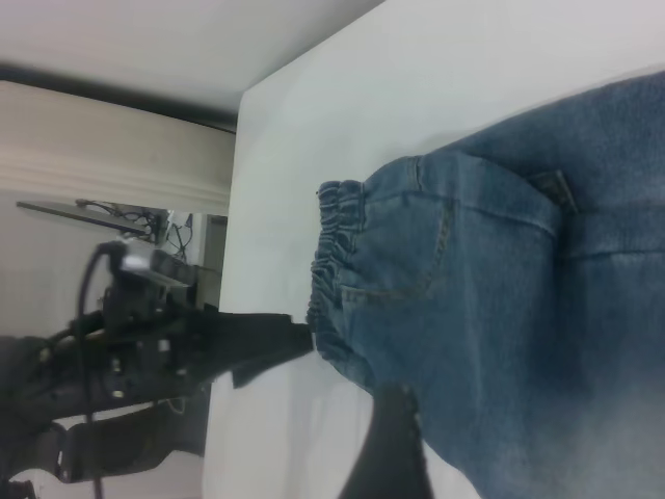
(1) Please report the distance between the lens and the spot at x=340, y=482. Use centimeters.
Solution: Approximately 50.9 cm.
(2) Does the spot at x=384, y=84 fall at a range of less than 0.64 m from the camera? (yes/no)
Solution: Yes.
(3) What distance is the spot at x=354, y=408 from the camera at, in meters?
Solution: 0.497 m.
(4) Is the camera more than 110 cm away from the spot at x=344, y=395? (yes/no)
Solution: No.
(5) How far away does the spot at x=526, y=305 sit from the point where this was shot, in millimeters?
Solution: About 296 mm from the camera.
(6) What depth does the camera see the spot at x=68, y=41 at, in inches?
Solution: Looks like 29.7 in.
